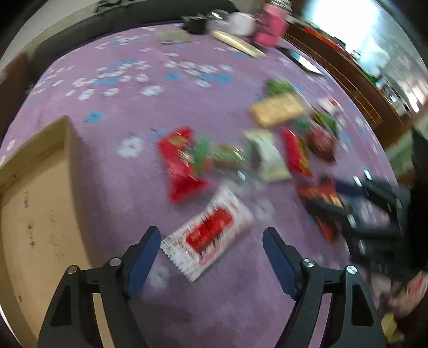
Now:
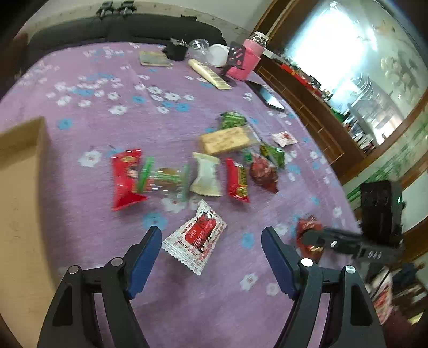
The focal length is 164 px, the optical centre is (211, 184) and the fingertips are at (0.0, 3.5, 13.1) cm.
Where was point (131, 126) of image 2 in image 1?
[172, 105]
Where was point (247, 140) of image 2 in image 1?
[301, 108]
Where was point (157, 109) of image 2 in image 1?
[196, 84]
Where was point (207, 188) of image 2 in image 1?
[270, 164]
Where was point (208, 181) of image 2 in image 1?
[270, 156]
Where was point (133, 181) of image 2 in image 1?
[188, 164]
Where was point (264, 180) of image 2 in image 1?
[324, 150]
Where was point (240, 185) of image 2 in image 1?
[302, 158]
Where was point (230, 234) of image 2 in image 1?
[299, 212]
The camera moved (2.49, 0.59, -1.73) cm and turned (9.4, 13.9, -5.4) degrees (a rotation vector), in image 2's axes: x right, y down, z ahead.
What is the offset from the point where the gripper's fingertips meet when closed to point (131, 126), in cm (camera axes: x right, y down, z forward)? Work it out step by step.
Match in image 1: (172, 105)
Lens distortion: too large to triangulate
Estimated depth ≈ 19.0 cm
Right of the camera ≈ -10.6 cm
Down from the camera ≈ -7.7 cm
Offset = (right, down, depth) − fingertips = (-10.6, -7.7, 19.0) − (0.0, 3.5, 13.1) = (-10.6, -11.2, 5.9) cm
Between the fingers? no
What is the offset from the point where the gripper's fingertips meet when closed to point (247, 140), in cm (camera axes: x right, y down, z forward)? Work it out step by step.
Match in image 1: (301, 108)
Lens distortion: too large to triangulate
Estimated depth ≈ 22.7 cm
Right of the camera ≈ 5.2 cm
Down from the camera ≈ -6.3 cm
Offset = (right, down, depth) − fingertips = (5.2, -6.3, 22.7) − (0.0, 3.5, 13.1) = (5.2, -9.8, 9.6) cm
Between the fingers? no
